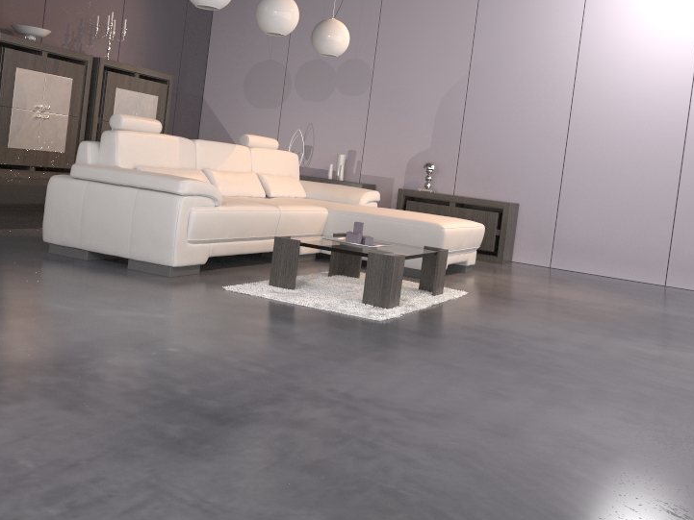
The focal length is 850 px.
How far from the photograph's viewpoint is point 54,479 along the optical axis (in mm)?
1768

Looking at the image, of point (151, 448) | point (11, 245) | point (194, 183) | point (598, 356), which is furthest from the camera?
point (11, 245)

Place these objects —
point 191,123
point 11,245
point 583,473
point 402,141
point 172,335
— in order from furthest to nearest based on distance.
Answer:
point 191,123 > point 402,141 > point 11,245 > point 172,335 > point 583,473

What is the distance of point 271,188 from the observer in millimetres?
6363

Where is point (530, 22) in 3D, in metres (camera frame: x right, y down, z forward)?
(1.72, -2.22, 7.85)

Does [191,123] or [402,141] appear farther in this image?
[191,123]

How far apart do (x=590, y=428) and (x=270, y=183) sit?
410 centimetres

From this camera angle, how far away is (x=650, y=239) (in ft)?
24.7

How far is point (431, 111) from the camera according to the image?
829 cm

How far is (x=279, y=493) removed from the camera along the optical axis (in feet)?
6.06

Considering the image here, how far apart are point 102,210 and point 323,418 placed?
106 inches

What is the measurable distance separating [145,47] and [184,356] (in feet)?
20.0

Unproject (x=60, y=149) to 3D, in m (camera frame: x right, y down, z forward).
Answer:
(-2.35, -0.91, 6.91)

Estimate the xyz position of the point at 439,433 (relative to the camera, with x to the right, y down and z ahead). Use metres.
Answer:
(0.26, 0.48, 2.42)

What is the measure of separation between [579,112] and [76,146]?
14.7ft

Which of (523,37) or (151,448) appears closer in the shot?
(151,448)

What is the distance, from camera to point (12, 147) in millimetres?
6454

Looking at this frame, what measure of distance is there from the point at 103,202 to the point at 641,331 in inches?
120

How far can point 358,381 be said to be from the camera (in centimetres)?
288

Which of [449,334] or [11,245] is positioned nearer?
[449,334]

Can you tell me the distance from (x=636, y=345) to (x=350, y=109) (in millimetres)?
4978

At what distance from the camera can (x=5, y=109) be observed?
6.32m

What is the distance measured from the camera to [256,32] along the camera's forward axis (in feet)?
29.6
